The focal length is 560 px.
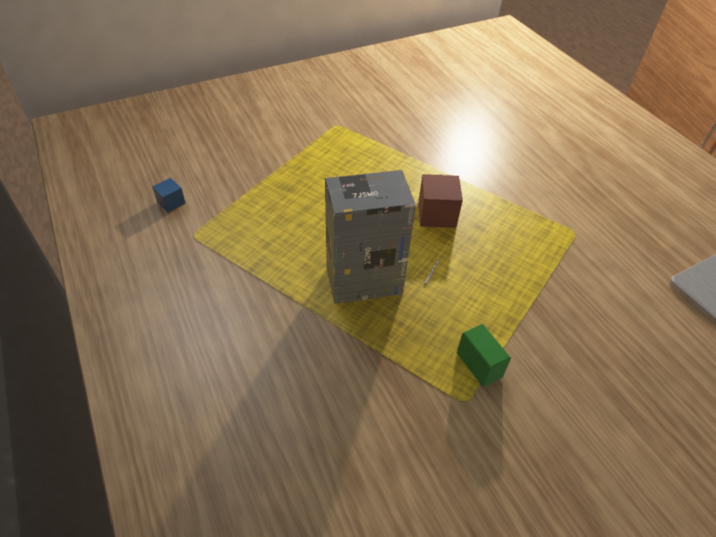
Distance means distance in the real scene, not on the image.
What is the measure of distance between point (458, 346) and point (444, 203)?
219 millimetres

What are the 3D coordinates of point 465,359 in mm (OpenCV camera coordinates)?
(126, 106, 655)

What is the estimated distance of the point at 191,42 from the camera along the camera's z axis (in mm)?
1049

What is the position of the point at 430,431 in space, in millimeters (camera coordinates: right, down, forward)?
(79, 177, 607)

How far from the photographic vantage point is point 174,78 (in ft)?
3.55

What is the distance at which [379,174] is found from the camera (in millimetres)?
642

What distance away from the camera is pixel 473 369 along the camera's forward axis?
0.65 metres

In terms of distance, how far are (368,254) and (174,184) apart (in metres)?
0.34

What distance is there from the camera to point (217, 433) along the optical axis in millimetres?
598

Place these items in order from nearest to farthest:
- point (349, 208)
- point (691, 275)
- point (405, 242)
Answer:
point (349, 208) → point (405, 242) → point (691, 275)

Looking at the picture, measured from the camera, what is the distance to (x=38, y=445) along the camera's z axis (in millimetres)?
714

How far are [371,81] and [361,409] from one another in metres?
0.69

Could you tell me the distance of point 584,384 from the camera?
0.65 metres

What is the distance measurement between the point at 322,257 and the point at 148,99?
503 millimetres

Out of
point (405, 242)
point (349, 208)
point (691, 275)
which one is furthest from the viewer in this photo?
point (691, 275)

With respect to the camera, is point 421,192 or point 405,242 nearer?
point 405,242

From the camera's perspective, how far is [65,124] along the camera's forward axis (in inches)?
37.58

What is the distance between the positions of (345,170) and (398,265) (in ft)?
0.88

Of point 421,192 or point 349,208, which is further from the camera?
point 421,192

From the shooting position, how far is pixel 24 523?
0.58 meters

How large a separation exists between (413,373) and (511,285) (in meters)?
0.20

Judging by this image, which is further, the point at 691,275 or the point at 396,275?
the point at 691,275

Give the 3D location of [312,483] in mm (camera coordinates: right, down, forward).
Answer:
(-46, 218, 566)
